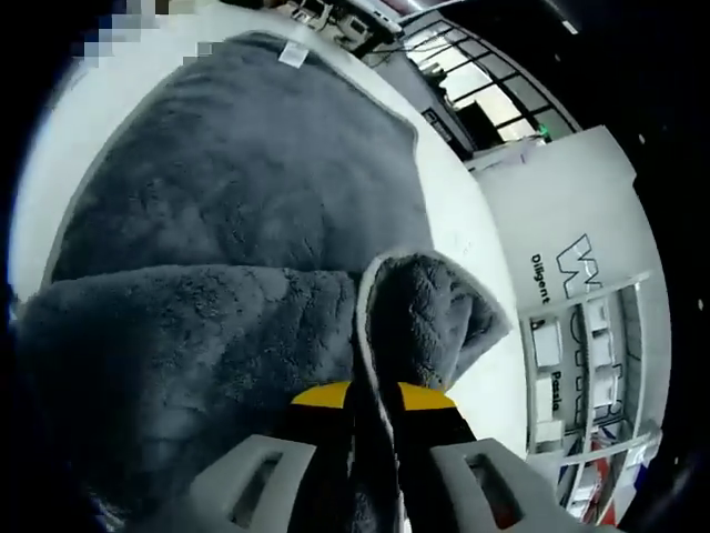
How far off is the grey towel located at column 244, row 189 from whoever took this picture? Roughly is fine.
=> about 0.12 m
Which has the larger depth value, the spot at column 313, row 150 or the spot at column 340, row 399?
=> the spot at column 313, row 150
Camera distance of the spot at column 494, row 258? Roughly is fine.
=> about 0.64 m
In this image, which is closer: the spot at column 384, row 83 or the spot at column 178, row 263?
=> the spot at column 178, row 263
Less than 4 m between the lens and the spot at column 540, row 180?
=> yes
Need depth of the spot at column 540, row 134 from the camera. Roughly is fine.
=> about 1.67 m
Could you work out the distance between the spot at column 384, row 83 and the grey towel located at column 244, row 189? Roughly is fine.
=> about 0.55 m
